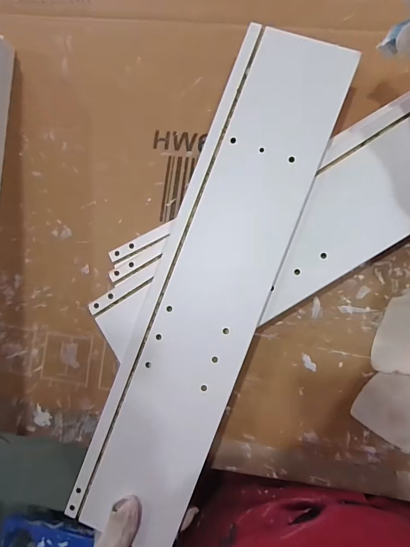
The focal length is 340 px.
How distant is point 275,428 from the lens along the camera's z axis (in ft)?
1.221

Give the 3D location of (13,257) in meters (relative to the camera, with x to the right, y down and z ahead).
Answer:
(-0.242, -0.018, 0.432)

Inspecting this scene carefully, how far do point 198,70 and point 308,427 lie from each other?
17.48 inches

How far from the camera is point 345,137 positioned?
0.372 metres

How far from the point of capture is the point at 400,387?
34.9cm

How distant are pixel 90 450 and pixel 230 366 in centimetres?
17.7

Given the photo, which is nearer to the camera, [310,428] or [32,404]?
[310,428]

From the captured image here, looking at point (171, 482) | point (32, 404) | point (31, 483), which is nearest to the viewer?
point (171, 482)

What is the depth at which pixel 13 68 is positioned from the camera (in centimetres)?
45.3

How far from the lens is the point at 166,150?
1.402 ft

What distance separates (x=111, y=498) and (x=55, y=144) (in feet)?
1.385

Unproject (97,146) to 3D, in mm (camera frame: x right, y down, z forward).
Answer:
(-136, -158, 443)

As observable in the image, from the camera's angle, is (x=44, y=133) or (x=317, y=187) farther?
(x=44, y=133)

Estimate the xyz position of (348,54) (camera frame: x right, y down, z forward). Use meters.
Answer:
(0.140, -0.211, 0.348)

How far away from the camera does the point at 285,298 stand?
0.357 meters

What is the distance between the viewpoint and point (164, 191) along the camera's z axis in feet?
1.392

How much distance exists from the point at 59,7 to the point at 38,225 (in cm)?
28.1

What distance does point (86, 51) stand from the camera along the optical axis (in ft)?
1.486

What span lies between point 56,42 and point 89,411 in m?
0.466

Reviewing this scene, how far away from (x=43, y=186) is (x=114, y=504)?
38.0 centimetres

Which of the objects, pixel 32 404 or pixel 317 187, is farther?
pixel 32 404

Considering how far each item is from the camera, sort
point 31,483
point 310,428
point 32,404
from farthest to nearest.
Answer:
point 31,483
point 32,404
point 310,428

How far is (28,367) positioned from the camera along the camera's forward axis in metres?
0.418
